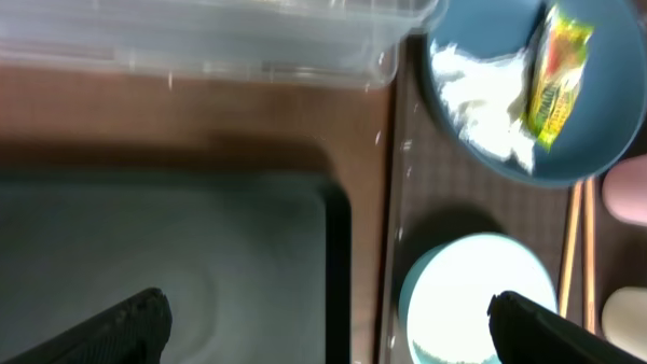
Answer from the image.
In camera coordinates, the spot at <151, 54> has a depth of 26 cm.
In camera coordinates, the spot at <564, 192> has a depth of 32 cm.
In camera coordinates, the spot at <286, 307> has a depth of 27 cm.
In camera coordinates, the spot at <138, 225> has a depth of 25 cm.
